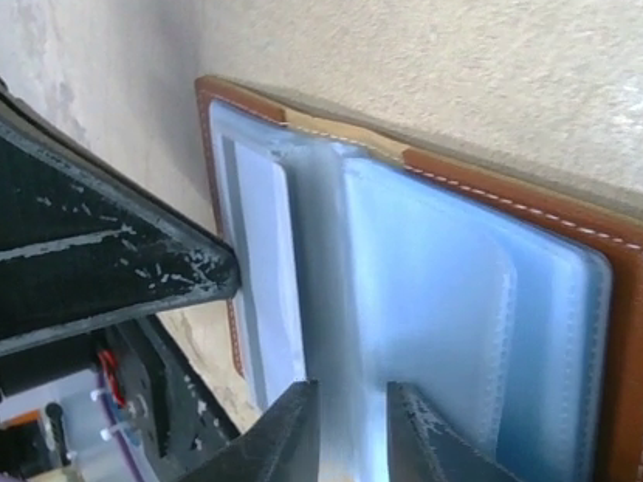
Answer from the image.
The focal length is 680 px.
the surface at (109, 177) further from lens than the surface at (426, 368)
a. No
b. Yes
b.
Which one is more distant from the lens: the surface at (281, 234) or the surface at (592, 279)?
a. the surface at (281, 234)
b. the surface at (592, 279)
a.
How much is the distance from the surface at (426, 368) to the surface at (109, 177)?
a. 4.0 inches
b. 1.9 inches
c. 8.1 inches
a.
What's the as-the-crow-flies distance from the surface at (388, 413) to the surface at (592, 279)?
a. 4.3 inches
b. 2.3 inches
c. 1.3 inches
d. 8.0 inches
b.
closer to camera: the surface at (601, 423) or the surface at (388, 413)?
a. the surface at (388, 413)
b. the surface at (601, 423)
b.
Tell me the distance from the viewpoint to the surface at (543, 86).
a. 3.9 inches
b. 2.0 inches
a.
